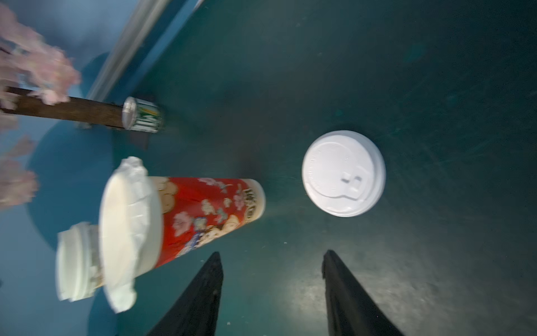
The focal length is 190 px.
Is the pointing axis of your fingers within 40 mm of the loose white lid at pixel x=343, y=173? True or false?
=> false
How far does the arm still need to advance before the fingertips are even with the loose white lid at pixel x=343, y=173? Give it in mm.
=> The loose white lid at pixel x=343, y=173 is 114 mm ahead.
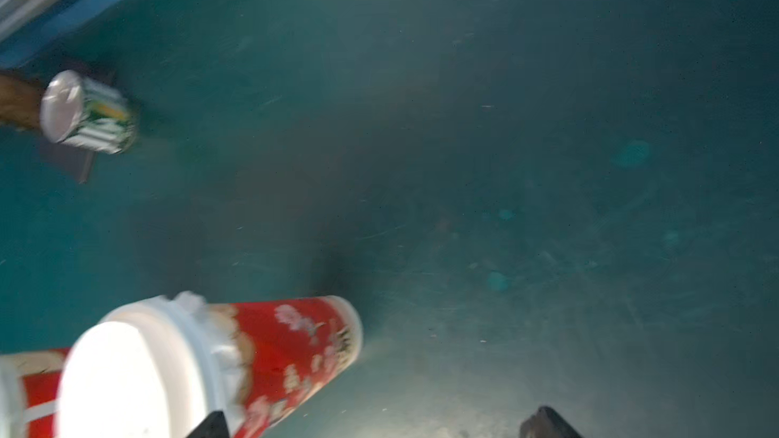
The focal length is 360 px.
How far does the arm still need to advance before the fingertips are even with the leak-proof paper at pixel x=229, y=344? Give it in mm.
=> The leak-proof paper at pixel x=229, y=344 is 66 mm ahead.
